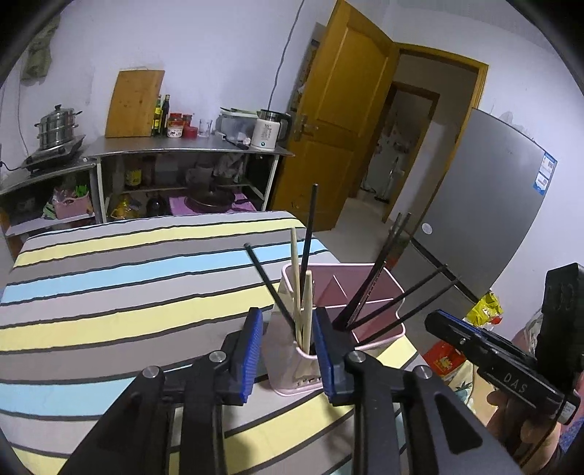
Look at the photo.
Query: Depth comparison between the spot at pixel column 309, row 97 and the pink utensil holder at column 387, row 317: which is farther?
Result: The spot at pixel column 309, row 97.
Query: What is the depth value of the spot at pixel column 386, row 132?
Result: About 297.6 cm.
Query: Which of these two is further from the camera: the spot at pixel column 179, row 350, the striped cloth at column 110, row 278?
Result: The striped cloth at column 110, row 278.
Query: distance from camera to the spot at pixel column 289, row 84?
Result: About 134.9 cm.
